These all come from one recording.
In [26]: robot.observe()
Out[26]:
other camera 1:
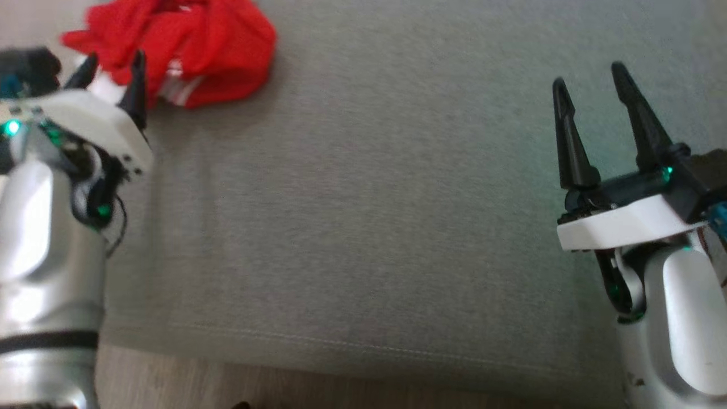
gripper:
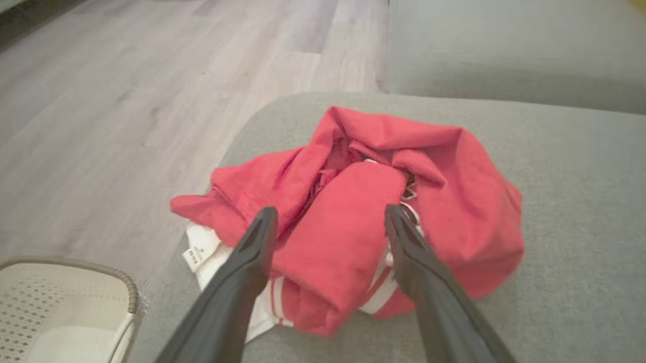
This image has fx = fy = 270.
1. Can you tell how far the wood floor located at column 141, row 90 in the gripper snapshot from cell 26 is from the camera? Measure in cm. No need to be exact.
About 99 centimeters.
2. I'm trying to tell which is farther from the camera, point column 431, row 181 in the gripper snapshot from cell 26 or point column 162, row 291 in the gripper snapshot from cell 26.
Point column 162, row 291 in the gripper snapshot from cell 26.
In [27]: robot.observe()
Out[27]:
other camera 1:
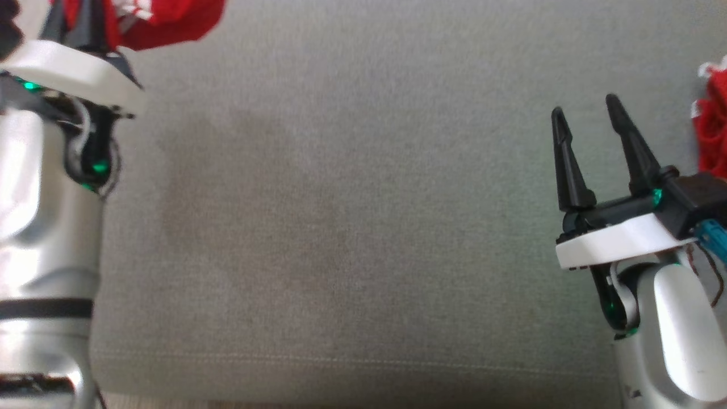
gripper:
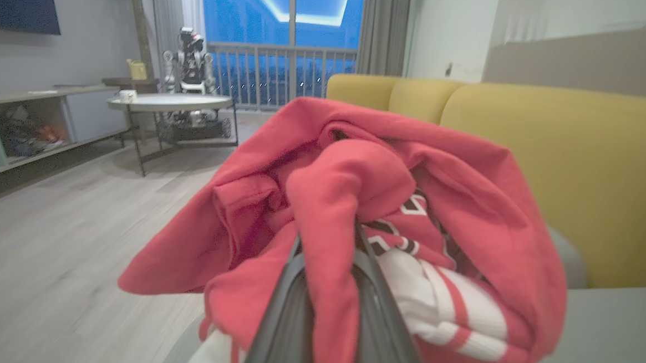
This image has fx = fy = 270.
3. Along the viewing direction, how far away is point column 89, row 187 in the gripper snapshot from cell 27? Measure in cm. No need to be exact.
About 152 centimeters.
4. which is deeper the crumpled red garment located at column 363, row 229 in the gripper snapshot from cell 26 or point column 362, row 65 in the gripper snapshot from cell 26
Point column 362, row 65 in the gripper snapshot from cell 26.
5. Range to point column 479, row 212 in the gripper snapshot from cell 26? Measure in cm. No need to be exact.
About 13 centimeters.
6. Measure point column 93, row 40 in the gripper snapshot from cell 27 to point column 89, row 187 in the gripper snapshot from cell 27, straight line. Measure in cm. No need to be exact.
About 135 centimeters.
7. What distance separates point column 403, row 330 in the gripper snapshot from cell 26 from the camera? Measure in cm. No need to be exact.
About 17 centimeters.
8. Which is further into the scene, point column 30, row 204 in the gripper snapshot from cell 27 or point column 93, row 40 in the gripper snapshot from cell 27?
Point column 93, row 40 in the gripper snapshot from cell 27.
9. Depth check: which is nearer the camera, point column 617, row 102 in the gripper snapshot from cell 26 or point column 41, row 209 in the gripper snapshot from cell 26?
Point column 617, row 102 in the gripper snapshot from cell 26.
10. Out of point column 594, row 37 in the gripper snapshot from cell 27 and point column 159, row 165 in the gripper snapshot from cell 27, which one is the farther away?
Point column 159, row 165 in the gripper snapshot from cell 27.
